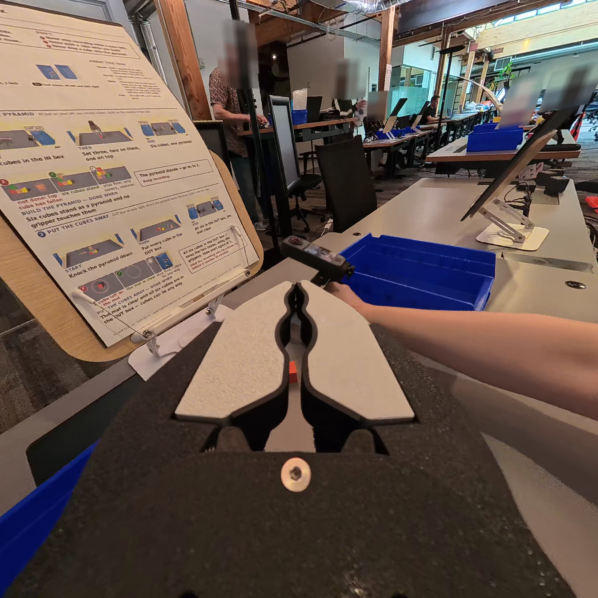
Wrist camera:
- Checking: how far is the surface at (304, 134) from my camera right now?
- Looks like 2270 millimetres.
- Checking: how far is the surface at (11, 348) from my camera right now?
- Looks like 1763 millimetres.
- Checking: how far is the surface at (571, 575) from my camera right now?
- Looks like 223 millimetres.
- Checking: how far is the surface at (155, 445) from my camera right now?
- Looks like 57 millimetres.
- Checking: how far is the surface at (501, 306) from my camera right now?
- Looks like 531 millimetres.
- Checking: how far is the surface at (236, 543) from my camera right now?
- Looks like 41 millimetres.
